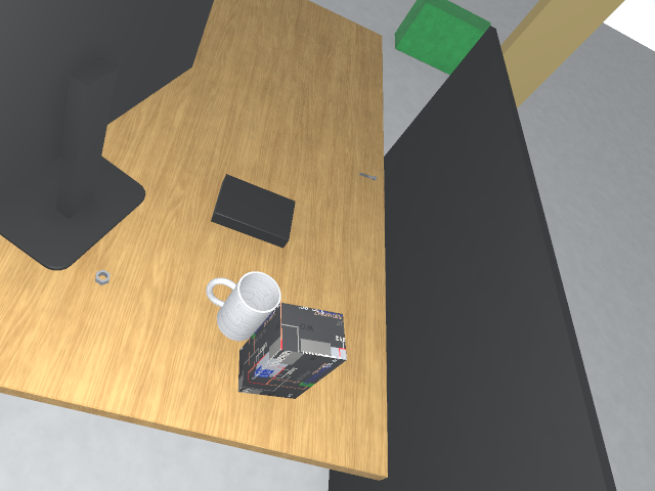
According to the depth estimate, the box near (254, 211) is 0.931 m from the camera.
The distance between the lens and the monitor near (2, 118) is 0.522 m.
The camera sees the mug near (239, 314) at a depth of 0.749 m.
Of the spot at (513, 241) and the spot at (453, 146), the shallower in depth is the spot at (513, 241).
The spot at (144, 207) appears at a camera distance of 0.862 m.
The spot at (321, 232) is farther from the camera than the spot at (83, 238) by 0.250 m.
